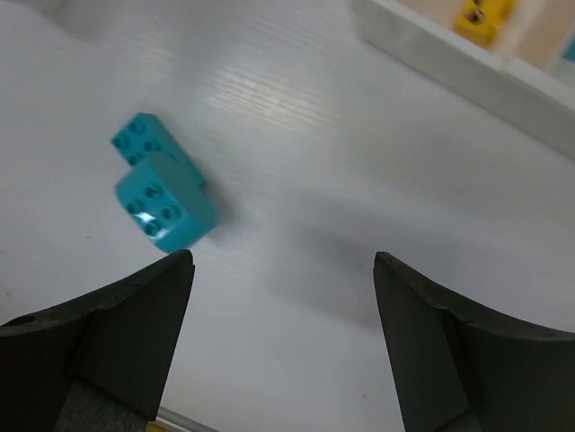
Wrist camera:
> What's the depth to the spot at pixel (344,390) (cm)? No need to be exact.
Approximately 29 centimetres.
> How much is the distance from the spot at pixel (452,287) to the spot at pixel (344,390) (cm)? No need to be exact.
Approximately 12 centimetres.
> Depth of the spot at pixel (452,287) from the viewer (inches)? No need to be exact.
Approximately 10 inches.
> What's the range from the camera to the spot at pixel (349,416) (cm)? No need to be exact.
Approximately 29 centimetres.
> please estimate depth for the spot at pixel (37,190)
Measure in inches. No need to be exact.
Approximately 11 inches.
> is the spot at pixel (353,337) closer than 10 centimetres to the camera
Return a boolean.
False
